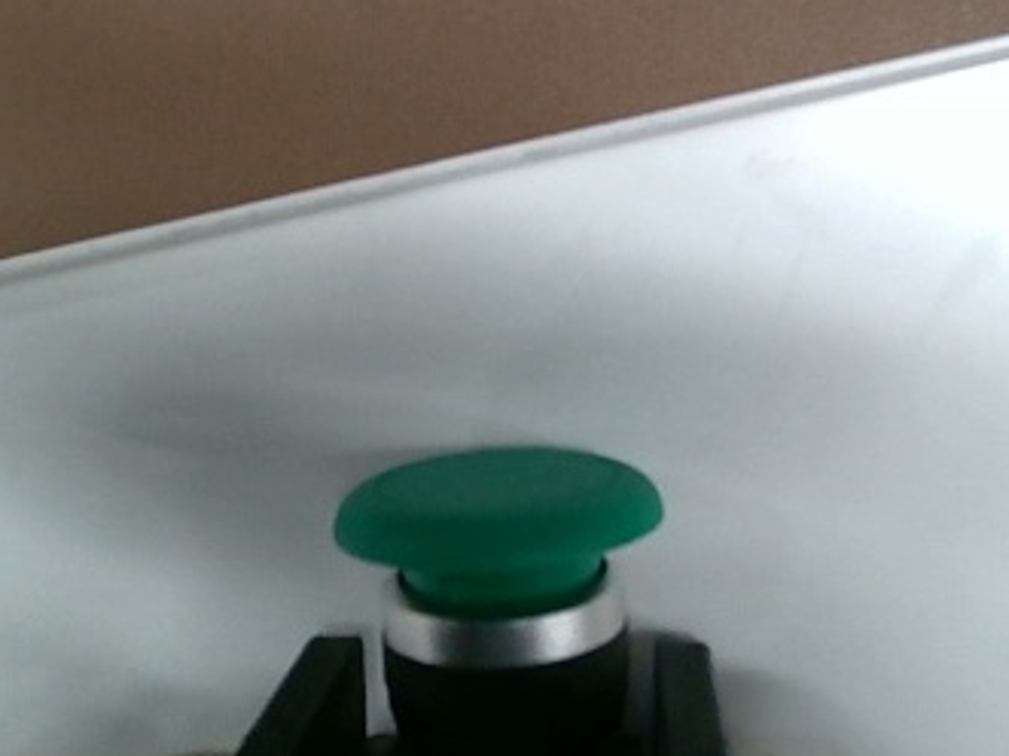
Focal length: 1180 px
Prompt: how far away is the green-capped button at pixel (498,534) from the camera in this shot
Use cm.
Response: 13.5 cm.

